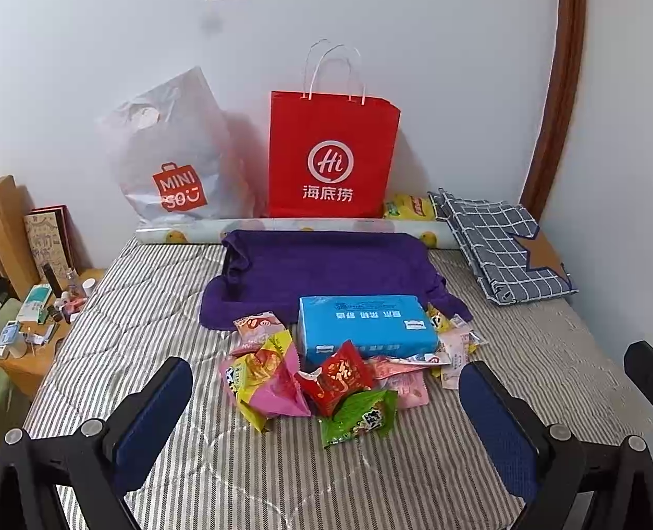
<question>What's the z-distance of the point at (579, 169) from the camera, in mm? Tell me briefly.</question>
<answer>Seen from the camera, the point at (579, 169) lies at a depth of 577 mm.</answer>
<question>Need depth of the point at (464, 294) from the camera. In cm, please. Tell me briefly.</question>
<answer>The range from the camera to the point at (464, 294) is 52.8 cm.</answer>
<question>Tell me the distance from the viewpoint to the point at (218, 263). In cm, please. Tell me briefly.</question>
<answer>The point at (218, 263) sits 53.6 cm from the camera.</answer>
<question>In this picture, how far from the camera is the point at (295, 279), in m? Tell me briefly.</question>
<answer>The point at (295, 279) is at a depth of 0.510 m.</answer>
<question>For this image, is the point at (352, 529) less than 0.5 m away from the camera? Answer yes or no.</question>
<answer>yes</answer>
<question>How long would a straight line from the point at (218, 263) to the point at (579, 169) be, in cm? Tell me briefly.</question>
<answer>As the crow flies, the point at (218, 263) to the point at (579, 169) is 83.8 cm.</answer>
